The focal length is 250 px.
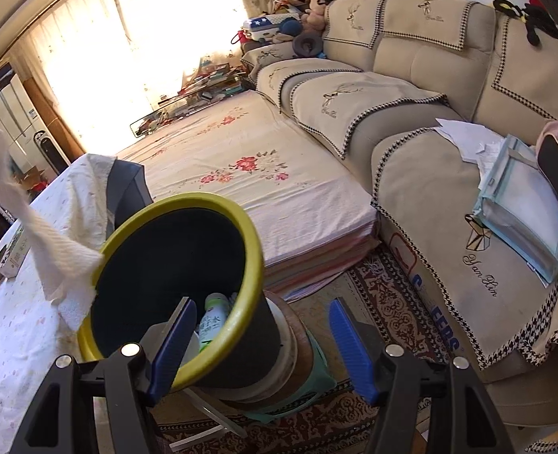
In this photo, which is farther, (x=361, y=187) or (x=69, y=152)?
(x=69, y=152)

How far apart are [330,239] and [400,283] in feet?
1.090

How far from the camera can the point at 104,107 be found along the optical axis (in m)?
1.984

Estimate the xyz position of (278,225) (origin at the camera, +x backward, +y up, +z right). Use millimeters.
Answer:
(-863, 7, -1)

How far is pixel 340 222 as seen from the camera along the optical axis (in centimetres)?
80.9

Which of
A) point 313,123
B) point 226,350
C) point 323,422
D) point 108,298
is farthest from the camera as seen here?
point 313,123

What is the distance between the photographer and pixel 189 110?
212.2 centimetres

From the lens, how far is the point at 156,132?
207.7 centimetres

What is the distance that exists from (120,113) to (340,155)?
2576 millimetres

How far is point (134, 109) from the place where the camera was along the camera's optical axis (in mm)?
2176

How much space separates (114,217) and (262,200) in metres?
0.612

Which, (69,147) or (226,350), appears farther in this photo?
(69,147)

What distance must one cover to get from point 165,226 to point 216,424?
28.30 inches

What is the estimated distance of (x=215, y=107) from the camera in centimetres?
199.9

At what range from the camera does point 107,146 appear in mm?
2260

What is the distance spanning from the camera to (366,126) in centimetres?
72.6

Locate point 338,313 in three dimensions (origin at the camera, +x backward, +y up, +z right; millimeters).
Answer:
(-99, -37, 26)

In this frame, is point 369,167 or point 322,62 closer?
point 369,167

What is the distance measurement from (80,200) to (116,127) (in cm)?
265.6

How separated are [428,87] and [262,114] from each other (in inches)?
43.79

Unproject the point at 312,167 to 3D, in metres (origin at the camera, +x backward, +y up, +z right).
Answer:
(-1.046, 0.260, 0.148)

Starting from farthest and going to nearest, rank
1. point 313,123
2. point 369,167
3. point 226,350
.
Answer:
point 313,123 > point 369,167 > point 226,350

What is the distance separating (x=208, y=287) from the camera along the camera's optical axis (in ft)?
1.229
